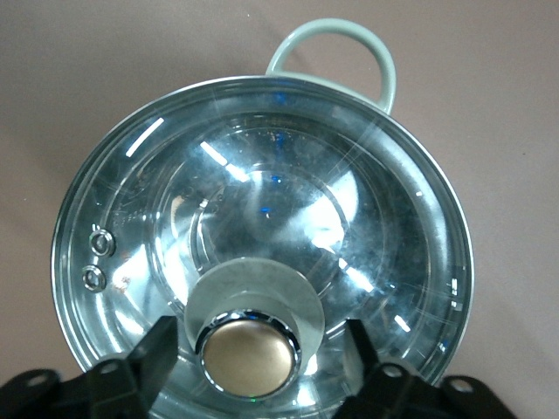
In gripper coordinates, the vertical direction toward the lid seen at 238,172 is up.
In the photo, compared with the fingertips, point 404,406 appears lower.
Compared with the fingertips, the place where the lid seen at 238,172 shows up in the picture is higher.
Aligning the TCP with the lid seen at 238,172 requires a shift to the left.
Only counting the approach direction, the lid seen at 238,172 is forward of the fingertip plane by 2 inches.
